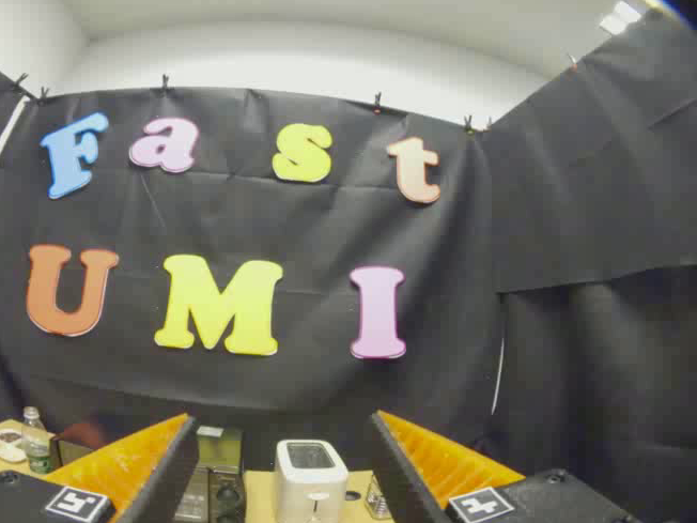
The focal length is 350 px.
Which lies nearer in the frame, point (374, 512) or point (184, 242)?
point (374, 512)

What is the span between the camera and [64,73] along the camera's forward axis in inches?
36.23

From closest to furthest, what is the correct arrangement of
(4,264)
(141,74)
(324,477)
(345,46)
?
(324,477) < (4,264) < (141,74) < (345,46)

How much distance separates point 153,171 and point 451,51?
1.81 meters

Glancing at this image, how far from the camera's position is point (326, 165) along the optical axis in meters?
1.12

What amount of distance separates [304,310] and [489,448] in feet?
2.76

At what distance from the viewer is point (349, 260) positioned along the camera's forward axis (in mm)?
1044

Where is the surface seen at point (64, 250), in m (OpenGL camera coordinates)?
(-0.851, 0.057, -0.777)

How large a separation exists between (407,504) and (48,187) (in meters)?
1.29

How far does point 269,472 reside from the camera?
2.643 ft

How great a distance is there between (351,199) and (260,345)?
1.944 feet

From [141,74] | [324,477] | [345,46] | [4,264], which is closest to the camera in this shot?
[324,477]

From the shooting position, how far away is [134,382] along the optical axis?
30.27 inches

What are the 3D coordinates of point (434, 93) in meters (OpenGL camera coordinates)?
(0.447, 0.883, -1.390)

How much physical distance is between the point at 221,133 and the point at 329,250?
0.60 meters

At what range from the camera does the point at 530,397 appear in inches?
33.64

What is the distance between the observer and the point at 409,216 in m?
1.13

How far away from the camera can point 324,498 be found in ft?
1.57

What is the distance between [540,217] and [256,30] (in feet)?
5.25

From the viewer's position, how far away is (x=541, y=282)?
90.5cm

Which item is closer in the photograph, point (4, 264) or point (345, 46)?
point (4, 264)

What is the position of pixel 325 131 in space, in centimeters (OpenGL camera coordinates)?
(-6.2, 53.8, -116.3)
